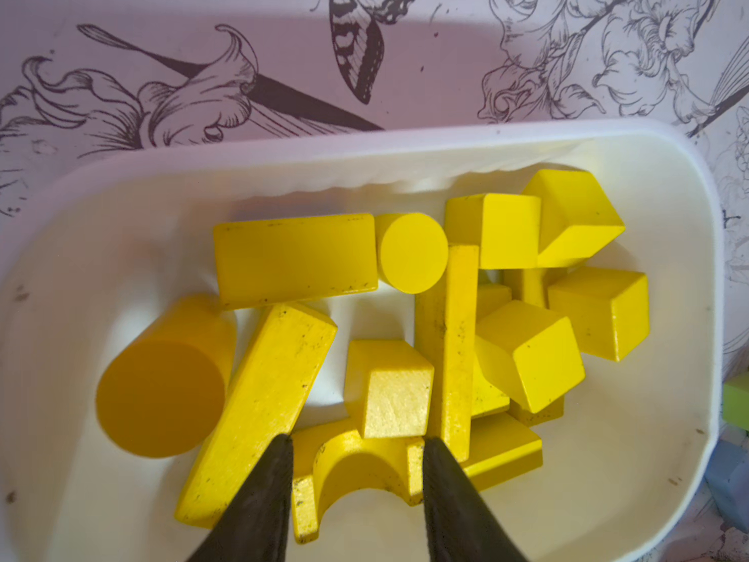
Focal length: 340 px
**After rotating the picture half a turn, is the yellow cube at (604, 297) on the left or right of the yellow block at (311, 258)?
(A) left (B) right**
(A)

**Which direction should the yellow cube at (604, 297) be nudged, right or left, to bring it sideways toward the yellow block at (311, 258) in the picture?
(A) right (B) left**
(B)

